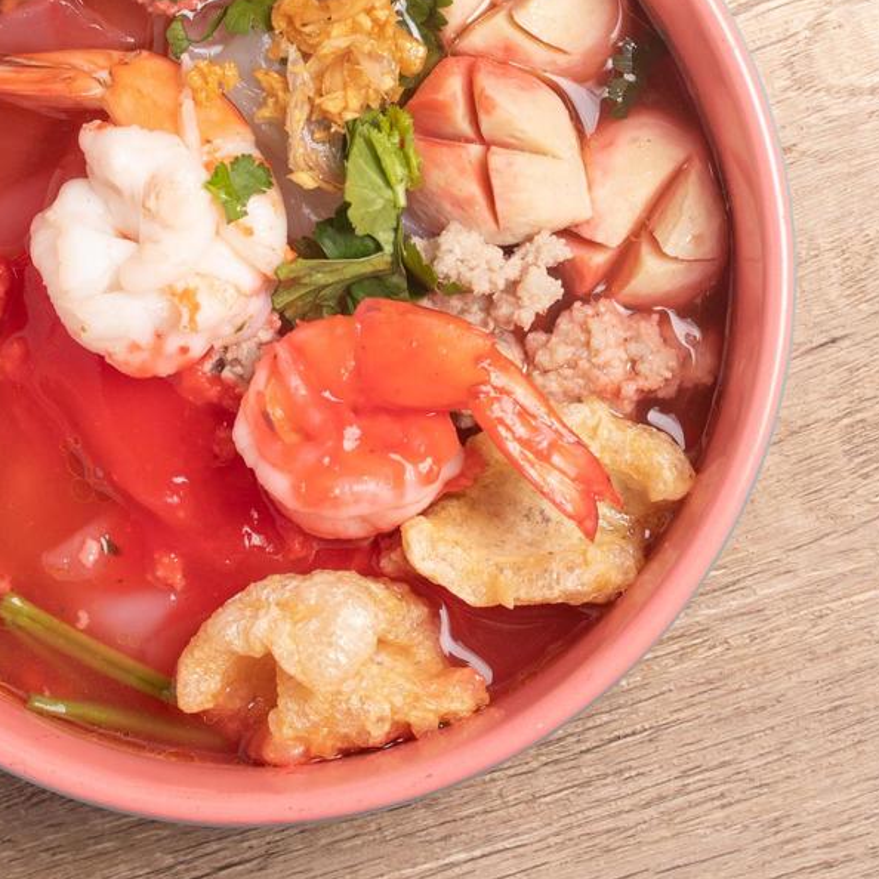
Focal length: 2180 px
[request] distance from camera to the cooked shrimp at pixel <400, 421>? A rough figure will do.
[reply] 0.32 m.
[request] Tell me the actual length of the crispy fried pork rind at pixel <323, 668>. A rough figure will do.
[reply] 0.05 m.
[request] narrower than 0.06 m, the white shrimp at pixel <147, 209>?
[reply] Yes.
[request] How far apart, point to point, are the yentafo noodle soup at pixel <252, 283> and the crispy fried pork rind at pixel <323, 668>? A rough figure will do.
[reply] 0.06 m.
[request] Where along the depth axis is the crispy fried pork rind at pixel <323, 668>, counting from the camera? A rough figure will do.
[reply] 0.31 m.
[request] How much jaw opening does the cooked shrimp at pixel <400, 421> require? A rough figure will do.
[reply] 0.03 m.
